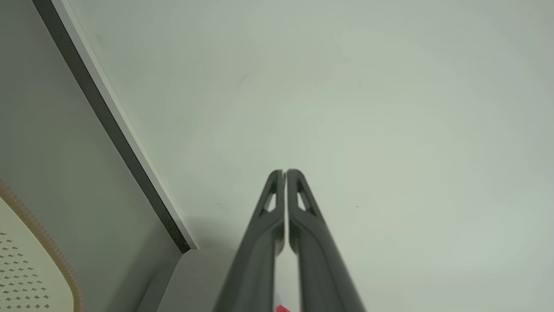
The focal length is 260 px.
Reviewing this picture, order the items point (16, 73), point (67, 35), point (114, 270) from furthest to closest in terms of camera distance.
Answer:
1. point (114, 270)
2. point (67, 35)
3. point (16, 73)

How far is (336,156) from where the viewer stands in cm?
64.6

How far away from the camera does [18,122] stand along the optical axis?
0.447 m

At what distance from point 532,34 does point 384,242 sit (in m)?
0.635

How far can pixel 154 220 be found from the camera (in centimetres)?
78.5

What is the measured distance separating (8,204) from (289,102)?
48.8cm

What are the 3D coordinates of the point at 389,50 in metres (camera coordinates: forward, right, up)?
(0.503, 0.222, 0.210)

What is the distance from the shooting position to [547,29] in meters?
0.456

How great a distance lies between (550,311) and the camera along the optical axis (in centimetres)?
98.9

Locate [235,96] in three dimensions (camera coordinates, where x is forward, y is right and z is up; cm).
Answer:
(57.5, -9.2, 13.5)

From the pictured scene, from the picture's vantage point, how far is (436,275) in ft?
2.931

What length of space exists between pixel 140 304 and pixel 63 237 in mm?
264

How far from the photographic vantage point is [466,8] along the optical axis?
45.1cm

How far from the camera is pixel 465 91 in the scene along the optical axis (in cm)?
53.5

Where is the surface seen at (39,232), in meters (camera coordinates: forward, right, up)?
(0.331, -0.318, -0.103)

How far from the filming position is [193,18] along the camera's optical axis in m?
0.492

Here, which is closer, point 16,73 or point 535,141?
point 16,73

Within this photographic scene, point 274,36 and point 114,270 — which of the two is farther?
point 114,270

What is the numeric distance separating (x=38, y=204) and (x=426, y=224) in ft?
3.113

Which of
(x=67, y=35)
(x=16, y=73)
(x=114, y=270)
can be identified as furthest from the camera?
(x=114, y=270)

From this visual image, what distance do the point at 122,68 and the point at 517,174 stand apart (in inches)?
39.21

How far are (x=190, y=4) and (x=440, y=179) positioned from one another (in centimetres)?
71.1

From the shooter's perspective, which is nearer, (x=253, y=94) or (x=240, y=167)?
(x=253, y=94)
